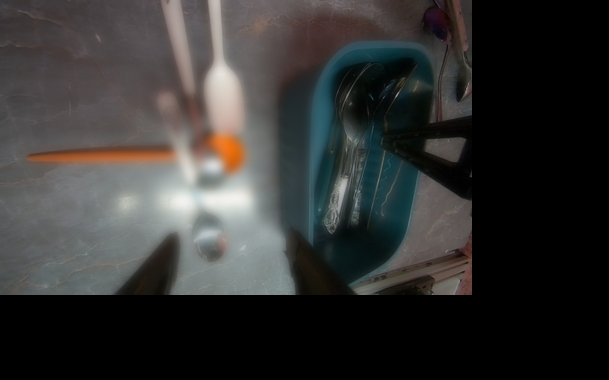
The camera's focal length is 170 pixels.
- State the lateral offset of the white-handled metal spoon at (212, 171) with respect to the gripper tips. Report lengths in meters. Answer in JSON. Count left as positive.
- {"left_m": 0.022}
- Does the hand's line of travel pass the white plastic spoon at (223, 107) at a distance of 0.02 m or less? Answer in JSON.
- {"result": false}
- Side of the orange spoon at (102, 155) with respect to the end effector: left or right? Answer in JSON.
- {"result": "left"}
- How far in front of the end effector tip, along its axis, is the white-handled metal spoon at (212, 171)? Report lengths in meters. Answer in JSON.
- {"result_m": 0.077}
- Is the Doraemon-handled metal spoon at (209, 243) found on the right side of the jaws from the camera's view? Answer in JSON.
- {"result": false}
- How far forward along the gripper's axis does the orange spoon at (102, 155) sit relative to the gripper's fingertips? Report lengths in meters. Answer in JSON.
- {"result_m": 0.061}
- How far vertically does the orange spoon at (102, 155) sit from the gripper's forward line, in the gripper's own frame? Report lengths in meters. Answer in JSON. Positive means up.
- {"up_m": 0.018}
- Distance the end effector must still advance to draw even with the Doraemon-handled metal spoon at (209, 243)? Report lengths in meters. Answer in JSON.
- {"result_m": 0.056}
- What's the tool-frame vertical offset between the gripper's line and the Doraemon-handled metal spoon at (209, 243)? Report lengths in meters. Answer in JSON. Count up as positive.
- {"up_m": -0.084}
